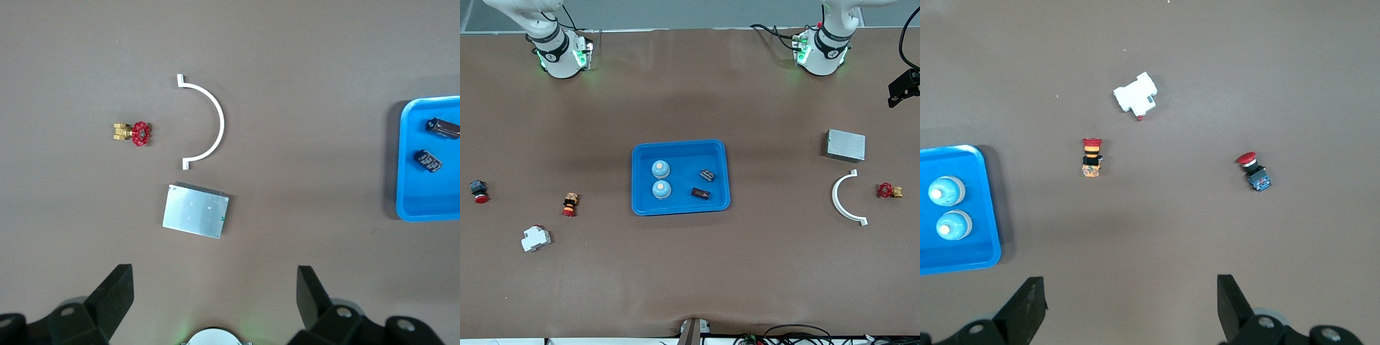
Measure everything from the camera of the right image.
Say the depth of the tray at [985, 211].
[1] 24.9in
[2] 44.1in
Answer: [1] 24.9in
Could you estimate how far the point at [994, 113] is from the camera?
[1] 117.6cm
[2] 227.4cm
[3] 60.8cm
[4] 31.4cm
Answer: [3] 60.8cm
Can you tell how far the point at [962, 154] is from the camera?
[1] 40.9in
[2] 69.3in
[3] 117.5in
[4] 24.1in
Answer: [4] 24.1in
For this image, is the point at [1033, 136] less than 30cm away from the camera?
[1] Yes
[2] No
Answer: [2] No
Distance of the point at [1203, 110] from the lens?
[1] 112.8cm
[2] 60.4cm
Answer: [2] 60.4cm
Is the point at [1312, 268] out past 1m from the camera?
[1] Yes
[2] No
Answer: [2] No
